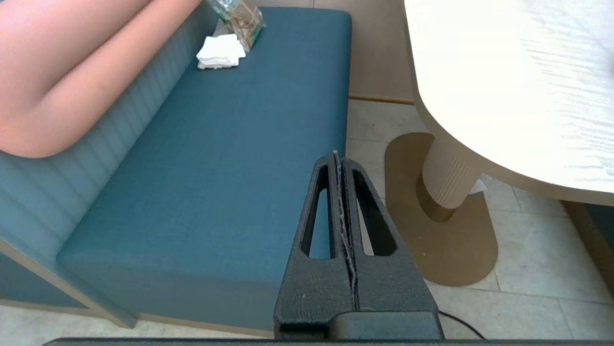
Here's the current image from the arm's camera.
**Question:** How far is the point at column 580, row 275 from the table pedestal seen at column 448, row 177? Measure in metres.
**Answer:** 0.630

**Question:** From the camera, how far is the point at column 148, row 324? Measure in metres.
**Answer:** 0.873

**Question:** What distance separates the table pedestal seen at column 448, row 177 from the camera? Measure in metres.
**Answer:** 0.956

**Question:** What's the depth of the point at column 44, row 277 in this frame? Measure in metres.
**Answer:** 0.596

